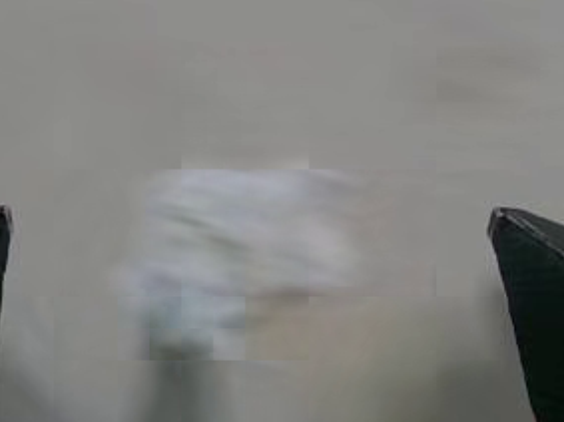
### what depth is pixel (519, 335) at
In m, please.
0.108

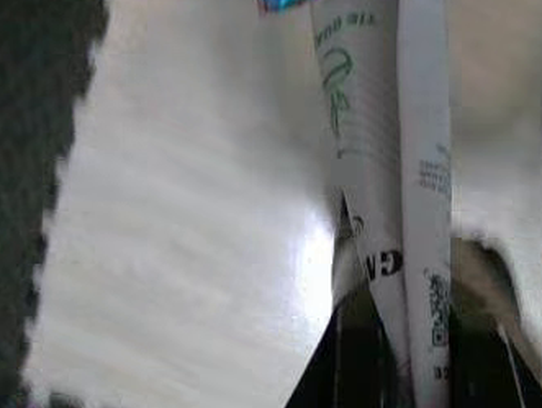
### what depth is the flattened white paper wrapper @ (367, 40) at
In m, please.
0.093

